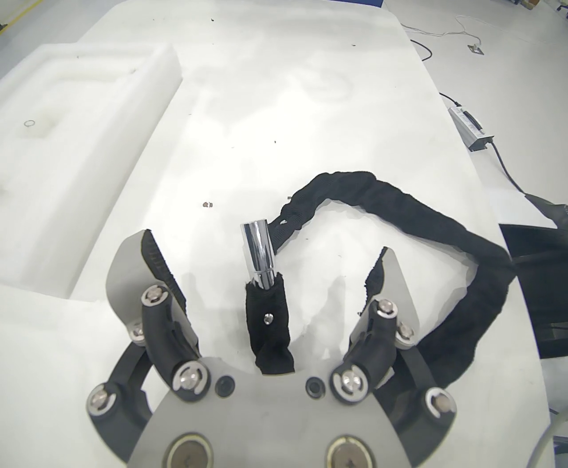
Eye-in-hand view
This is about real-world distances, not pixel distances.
line length pixel (155, 69) to pixel (355, 25) = 376 millimeters.
3D distance between pixel (452, 31) and pixel (122, 71) = 2908 millimeters.
closer to camera (pixel (452, 31) vs pixel (161, 155)) = Pixel (161, 155).
distance camera to pixel (122, 71) = 237 millimeters.
